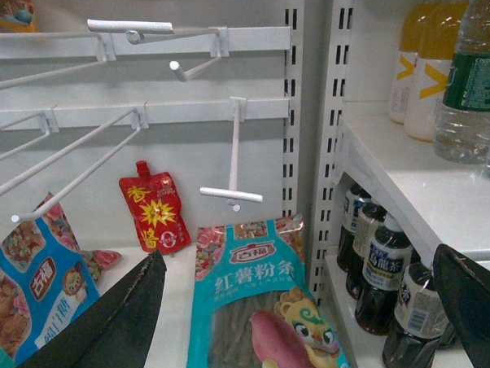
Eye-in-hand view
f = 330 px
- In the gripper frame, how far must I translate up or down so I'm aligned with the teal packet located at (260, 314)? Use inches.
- 11.3 in down.
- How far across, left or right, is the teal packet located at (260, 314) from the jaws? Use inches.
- 0.6 in left.
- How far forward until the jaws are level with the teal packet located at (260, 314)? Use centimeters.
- 21.5 cm.
